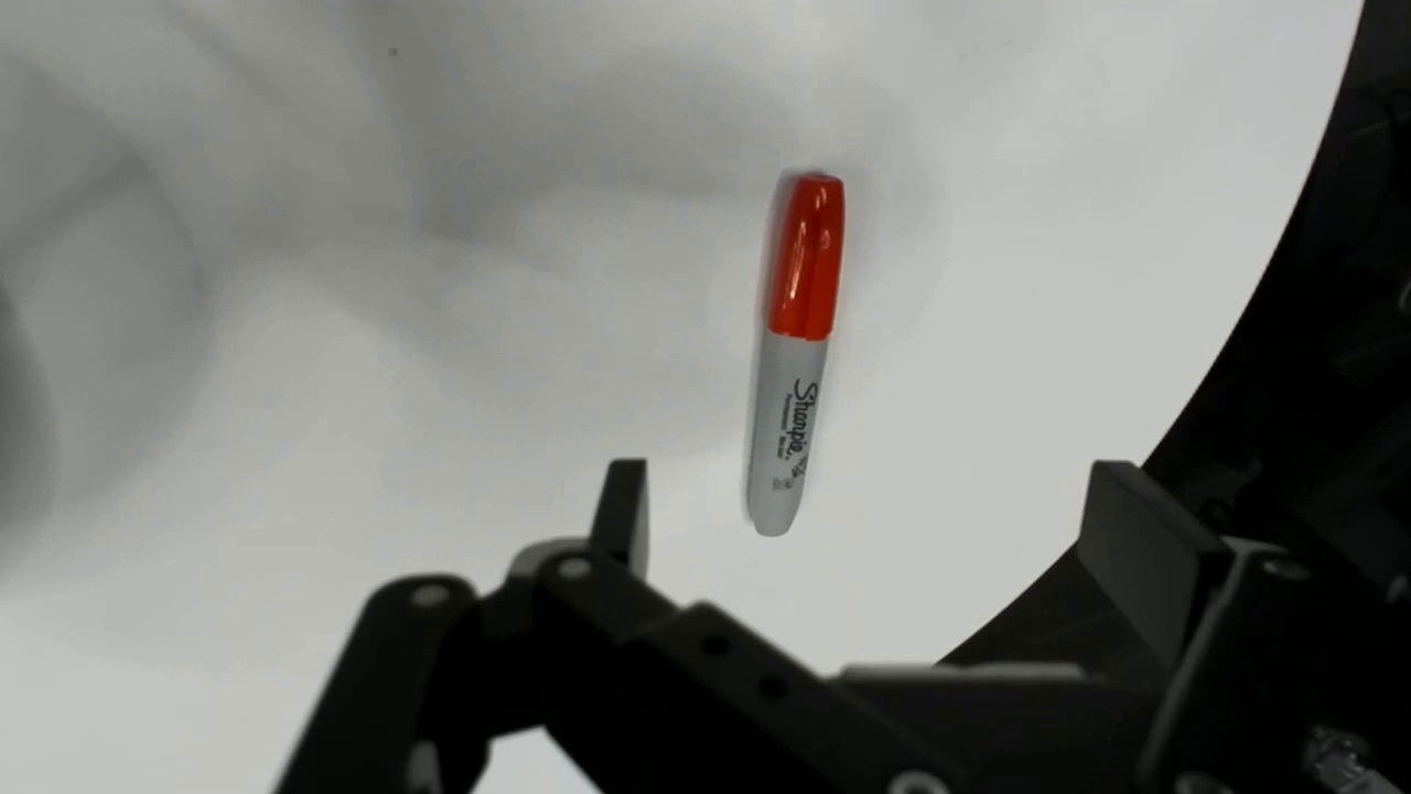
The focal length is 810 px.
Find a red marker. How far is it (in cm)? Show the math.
Position in the image: (810, 235)
Opposite edges: (761, 349), (824, 359)
Apparent size = sqrt((824 - 761)^2 + (359 - 349)^2) = 64 px
True size: about 2.1 cm
Depth = focal length * true size / apparent size = 810 * 2.1 / 64 = 26.6 cm
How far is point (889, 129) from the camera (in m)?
0.255
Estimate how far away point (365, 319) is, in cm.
24.1
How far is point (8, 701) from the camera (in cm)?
27.2
